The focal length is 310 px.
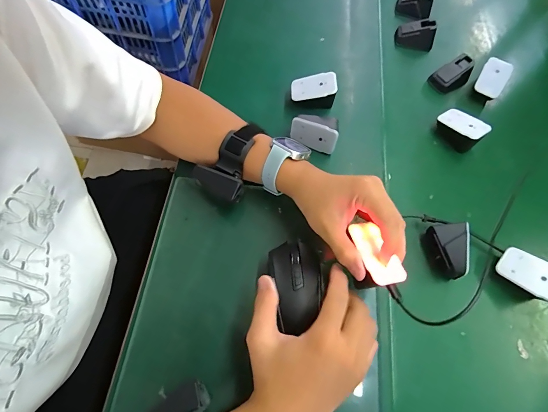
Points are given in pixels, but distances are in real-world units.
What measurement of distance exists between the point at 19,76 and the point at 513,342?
1.899 feet

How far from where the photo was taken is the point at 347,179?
0.326 meters

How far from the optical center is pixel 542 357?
0.378m

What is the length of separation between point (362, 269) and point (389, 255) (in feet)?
0.101

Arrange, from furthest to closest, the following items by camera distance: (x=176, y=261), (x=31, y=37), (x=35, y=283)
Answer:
1. (x=176, y=261)
2. (x=35, y=283)
3. (x=31, y=37)

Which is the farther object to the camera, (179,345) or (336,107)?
(336,107)

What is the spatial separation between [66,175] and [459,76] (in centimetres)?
60.6

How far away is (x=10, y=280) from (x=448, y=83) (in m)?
0.661

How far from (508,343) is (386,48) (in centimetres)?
52.4

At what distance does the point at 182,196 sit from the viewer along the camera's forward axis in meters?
0.434

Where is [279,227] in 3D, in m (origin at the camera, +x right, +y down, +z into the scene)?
(0.008, 0.030, 0.432)

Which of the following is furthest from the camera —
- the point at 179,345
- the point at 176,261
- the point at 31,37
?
the point at 176,261

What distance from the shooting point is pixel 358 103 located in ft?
1.739

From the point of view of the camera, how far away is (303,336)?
285mm

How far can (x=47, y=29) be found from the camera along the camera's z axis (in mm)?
274

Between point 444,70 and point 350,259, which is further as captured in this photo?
point 444,70

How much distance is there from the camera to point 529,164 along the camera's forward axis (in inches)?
20.13

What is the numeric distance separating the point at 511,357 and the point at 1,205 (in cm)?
57.2

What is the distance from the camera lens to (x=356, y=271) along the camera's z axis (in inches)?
12.09

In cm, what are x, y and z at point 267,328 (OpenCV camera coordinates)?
(-0.6, 11.5, 29.5)

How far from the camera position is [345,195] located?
321 mm

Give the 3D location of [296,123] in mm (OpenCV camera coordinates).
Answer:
(32, -116, 442)
